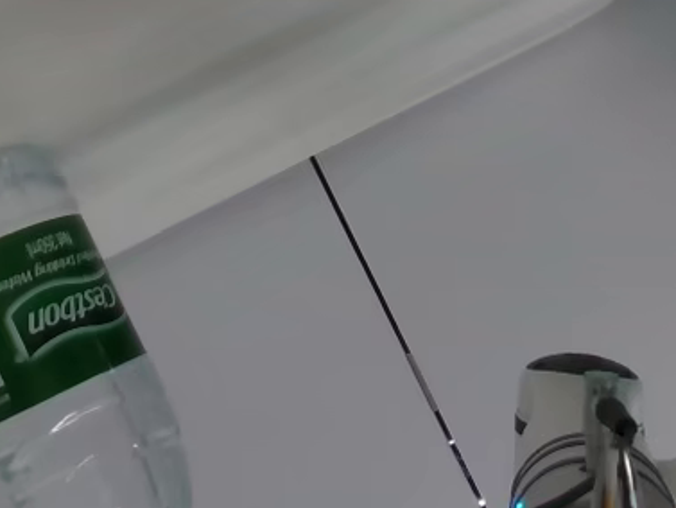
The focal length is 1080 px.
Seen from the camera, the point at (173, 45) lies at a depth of 33.6 cm.
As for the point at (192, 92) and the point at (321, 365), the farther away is the point at (321, 365).
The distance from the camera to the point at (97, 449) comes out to 35.3 cm.
